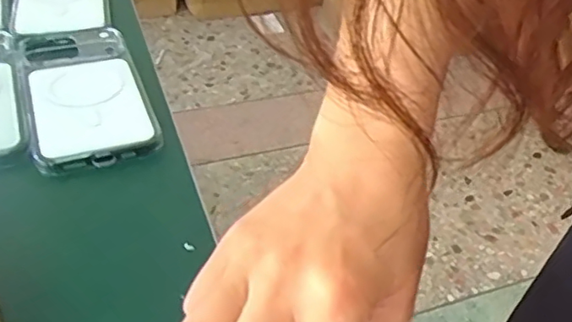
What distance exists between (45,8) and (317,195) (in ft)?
1.264

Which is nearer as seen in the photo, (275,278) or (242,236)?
(275,278)

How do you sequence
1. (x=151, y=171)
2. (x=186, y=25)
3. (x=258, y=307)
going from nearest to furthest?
(x=258, y=307), (x=151, y=171), (x=186, y=25)

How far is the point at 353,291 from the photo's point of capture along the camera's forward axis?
0.211 metres

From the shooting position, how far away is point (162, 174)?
40.7cm

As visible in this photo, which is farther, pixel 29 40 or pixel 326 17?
pixel 326 17

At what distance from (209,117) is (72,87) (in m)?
1.247

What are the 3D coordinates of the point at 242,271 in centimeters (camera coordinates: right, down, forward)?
(-1.6, 4.2, 22.7)

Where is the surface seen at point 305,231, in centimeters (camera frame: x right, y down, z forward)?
(0.8, 2.7, 22.8)

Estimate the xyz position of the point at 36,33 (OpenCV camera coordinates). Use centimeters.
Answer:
(-20.4, -10.4, 50.1)

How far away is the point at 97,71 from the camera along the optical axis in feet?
1.503

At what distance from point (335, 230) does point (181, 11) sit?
200.2 cm

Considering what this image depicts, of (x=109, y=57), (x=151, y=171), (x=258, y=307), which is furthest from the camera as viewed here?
(x=109, y=57)

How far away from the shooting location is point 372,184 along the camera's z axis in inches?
9.50

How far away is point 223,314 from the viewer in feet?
0.729

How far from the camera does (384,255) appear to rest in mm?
225

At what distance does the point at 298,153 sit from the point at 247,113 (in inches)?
8.83

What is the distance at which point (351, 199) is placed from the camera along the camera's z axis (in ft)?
0.777

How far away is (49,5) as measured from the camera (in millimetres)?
529

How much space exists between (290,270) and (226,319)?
3.1 centimetres

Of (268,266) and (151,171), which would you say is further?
(151,171)

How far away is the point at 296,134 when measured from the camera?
66.02 inches

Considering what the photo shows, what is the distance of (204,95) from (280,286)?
5.233 ft
